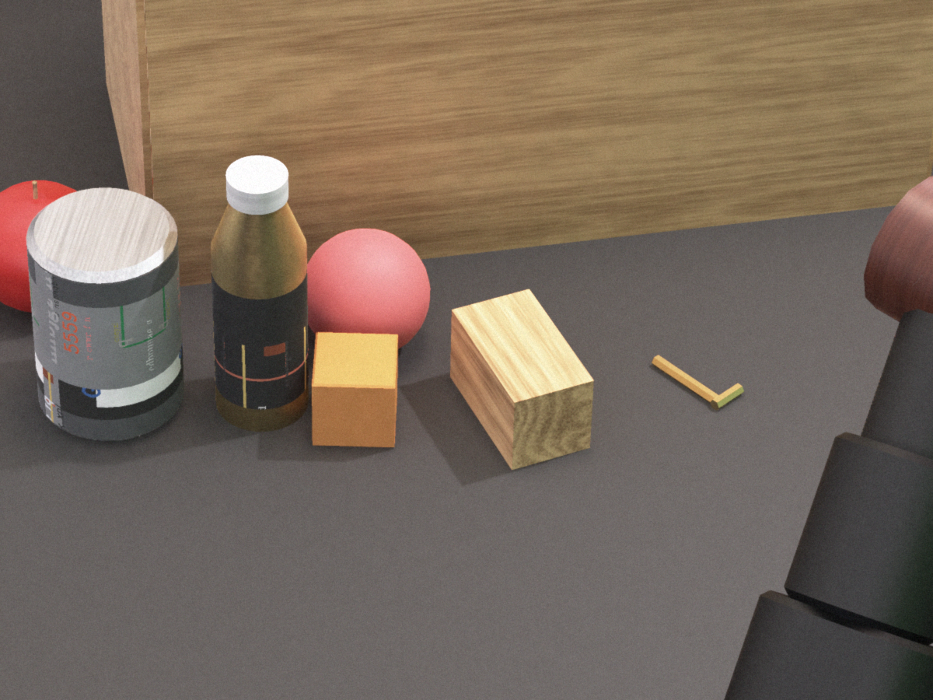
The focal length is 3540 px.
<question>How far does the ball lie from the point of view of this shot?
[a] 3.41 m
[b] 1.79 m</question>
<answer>[b] 1.79 m</answer>
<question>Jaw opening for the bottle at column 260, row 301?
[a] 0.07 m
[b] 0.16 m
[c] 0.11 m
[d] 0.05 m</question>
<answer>[d] 0.05 m</answer>
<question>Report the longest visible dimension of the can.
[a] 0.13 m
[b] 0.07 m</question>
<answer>[a] 0.13 m</answer>
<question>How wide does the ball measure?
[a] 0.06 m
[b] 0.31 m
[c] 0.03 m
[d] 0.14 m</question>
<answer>[a] 0.06 m</answer>
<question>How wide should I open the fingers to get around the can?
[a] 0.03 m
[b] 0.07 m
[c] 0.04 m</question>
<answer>[b] 0.07 m</answer>
